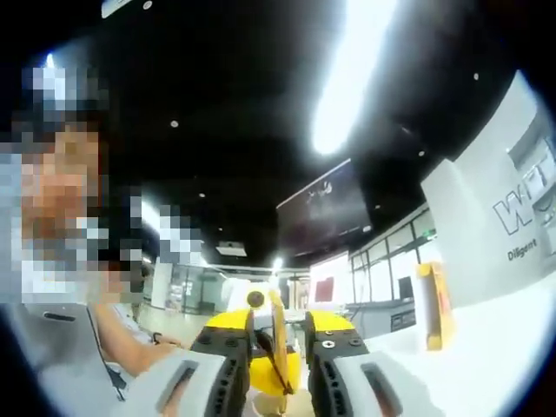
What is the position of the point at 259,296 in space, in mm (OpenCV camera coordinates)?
(-28, 94, 230)

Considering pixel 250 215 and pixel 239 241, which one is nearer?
pixel 250 215

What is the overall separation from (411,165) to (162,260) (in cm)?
669.9

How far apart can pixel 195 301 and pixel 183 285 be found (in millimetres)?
607

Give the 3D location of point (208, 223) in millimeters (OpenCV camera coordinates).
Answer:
(-1587, -45, 3891)

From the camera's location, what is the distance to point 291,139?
6.982 ft

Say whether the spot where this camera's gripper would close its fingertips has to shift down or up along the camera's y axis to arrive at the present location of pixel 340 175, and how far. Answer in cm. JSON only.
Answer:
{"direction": "up", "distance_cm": 28.9}

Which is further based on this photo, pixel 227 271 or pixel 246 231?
pixel 227 271

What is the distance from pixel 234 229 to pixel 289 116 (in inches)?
113.04

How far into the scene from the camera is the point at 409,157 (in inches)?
85.22

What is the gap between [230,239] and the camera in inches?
176.11

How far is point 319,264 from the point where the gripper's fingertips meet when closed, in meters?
0.855

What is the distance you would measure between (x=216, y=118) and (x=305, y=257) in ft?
6.198

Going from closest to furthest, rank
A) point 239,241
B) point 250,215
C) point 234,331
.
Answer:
1. point 234,331
2. point 250,215
3. point 239,241

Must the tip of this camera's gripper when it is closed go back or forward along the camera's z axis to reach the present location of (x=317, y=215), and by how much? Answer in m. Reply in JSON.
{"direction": "forward", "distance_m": 0.765}

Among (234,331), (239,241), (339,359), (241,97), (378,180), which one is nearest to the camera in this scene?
(339,359)

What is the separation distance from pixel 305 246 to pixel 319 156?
1.815m

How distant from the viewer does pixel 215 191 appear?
9.792 ft

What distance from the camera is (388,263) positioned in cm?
406.5

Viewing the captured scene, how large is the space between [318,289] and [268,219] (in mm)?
2892

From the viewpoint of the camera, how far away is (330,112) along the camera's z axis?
1527 mm

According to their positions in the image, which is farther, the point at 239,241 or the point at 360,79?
the point at 239,241

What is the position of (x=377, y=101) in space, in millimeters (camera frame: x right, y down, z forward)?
(1121, -1437, 1530)

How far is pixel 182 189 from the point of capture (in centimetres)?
289.8

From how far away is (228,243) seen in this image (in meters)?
4.780

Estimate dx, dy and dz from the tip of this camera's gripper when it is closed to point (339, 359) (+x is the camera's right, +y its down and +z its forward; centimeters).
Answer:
(1.2, -0.3, -7.2)

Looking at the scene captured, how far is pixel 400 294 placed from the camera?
124.72 inches
